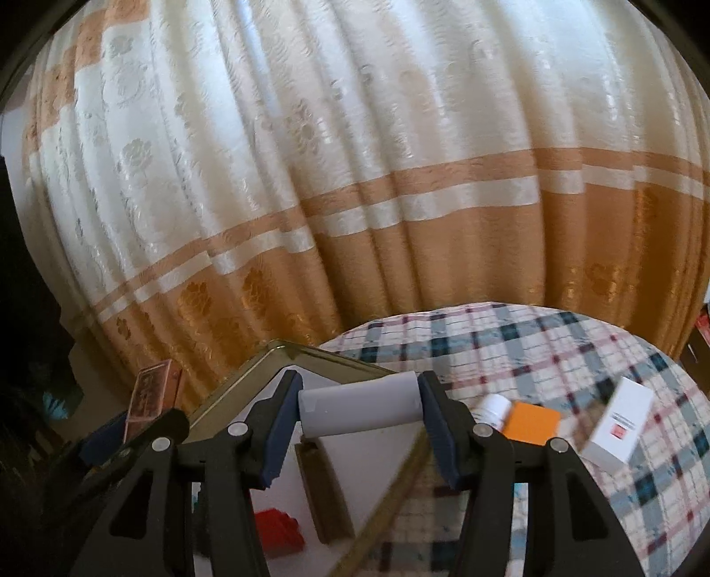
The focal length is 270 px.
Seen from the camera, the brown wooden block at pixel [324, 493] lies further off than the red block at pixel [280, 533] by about 37 mm.
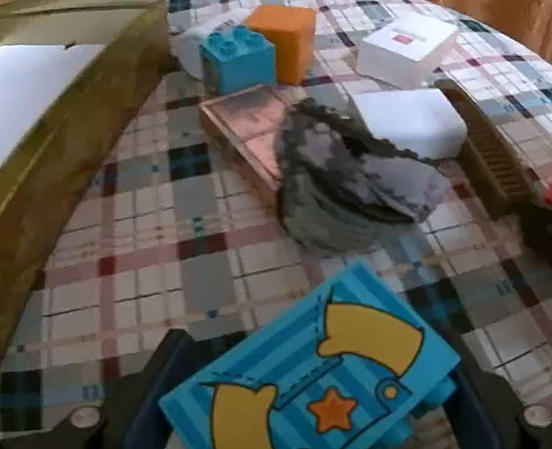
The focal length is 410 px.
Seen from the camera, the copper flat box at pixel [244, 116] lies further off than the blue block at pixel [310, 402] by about 109 mm.
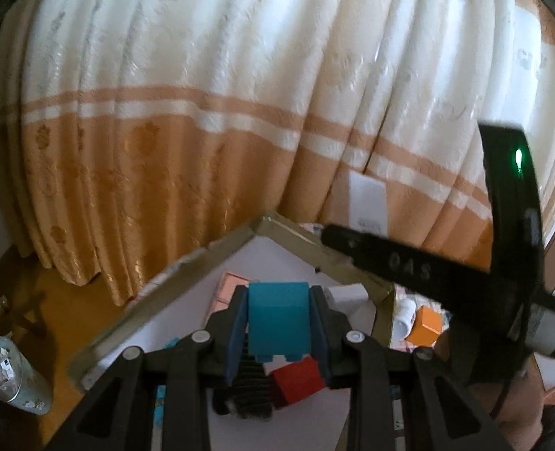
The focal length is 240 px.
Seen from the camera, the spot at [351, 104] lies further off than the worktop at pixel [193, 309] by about 145 mm.
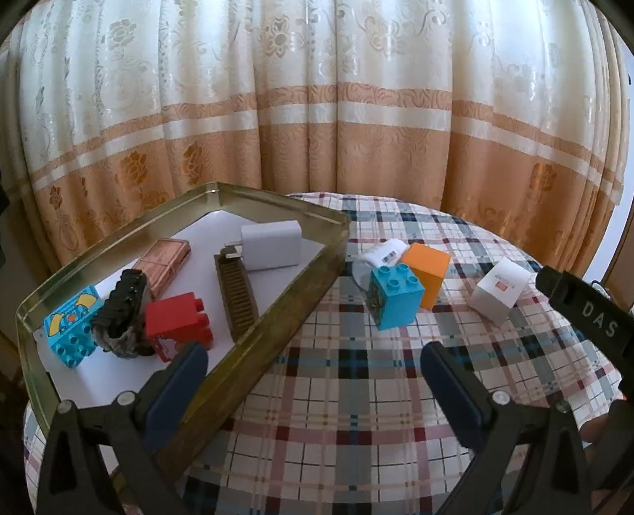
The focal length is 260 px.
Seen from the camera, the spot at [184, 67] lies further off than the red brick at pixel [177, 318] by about 176 mm.
